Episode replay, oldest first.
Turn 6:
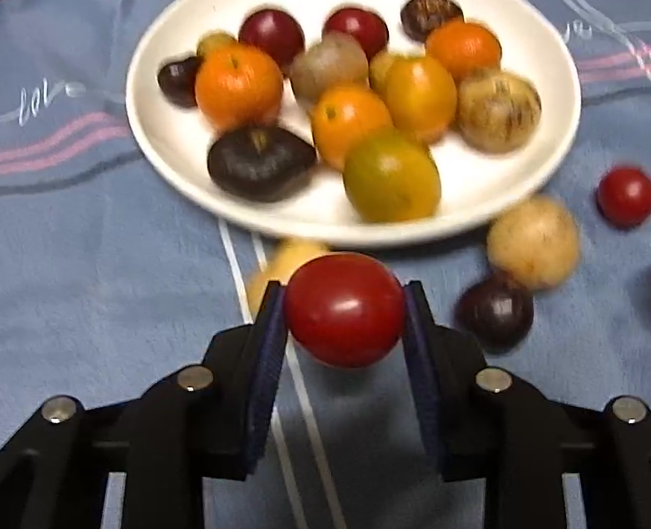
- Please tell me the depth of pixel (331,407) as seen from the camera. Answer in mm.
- 171 mm
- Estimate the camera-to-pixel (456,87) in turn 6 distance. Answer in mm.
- 208 mm
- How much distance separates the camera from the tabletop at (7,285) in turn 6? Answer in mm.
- 194 mm
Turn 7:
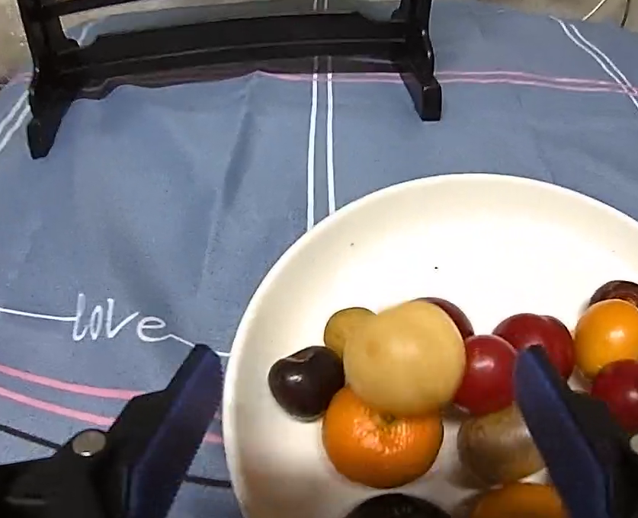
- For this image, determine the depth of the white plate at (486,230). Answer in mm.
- 251 mm
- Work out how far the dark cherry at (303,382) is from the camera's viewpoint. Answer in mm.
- 179 mm
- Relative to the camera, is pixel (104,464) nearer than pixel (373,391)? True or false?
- True
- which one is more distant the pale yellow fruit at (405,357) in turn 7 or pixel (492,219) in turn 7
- Pixel (492,219) in turn 7
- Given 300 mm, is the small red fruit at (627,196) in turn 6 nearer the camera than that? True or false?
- True
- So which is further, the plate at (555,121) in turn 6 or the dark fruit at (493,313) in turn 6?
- The plate
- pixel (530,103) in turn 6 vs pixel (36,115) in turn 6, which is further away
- Pixel (36,115) in turn 6
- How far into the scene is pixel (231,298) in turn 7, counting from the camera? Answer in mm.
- 243 mm
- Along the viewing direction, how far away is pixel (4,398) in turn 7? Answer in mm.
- 197 mm
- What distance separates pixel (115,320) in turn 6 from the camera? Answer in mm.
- 187 mm
